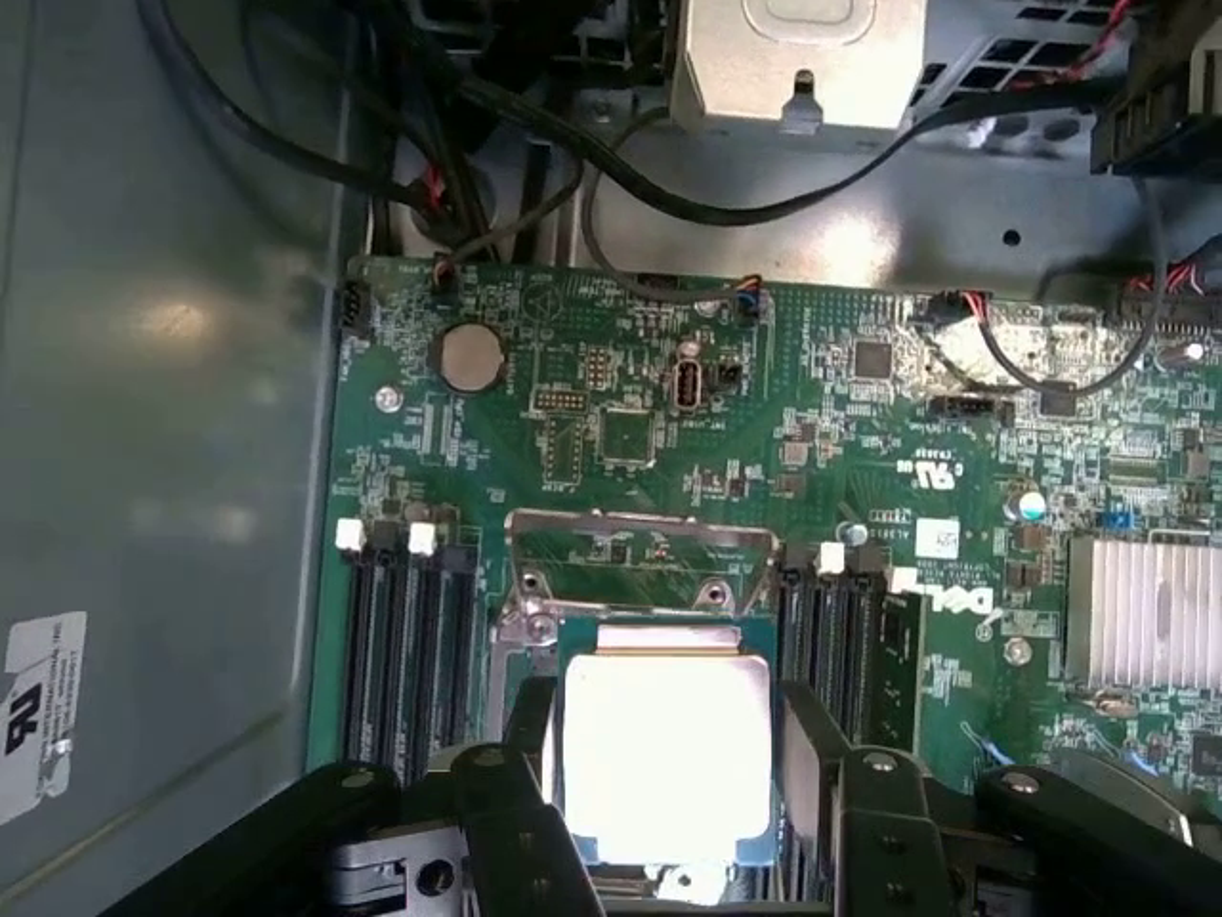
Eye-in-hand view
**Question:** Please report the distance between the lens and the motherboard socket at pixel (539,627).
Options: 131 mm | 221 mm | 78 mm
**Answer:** 221 mm

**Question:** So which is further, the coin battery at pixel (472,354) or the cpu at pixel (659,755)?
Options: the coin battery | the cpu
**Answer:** the coin battery

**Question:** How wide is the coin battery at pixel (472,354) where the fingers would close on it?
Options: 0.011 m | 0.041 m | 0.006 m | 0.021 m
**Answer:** 0.021 m

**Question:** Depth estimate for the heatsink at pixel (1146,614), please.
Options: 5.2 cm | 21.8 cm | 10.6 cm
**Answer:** 21.8 cm

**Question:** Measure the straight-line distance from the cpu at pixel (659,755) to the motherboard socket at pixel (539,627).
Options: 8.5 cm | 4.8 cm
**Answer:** 8.5 cm

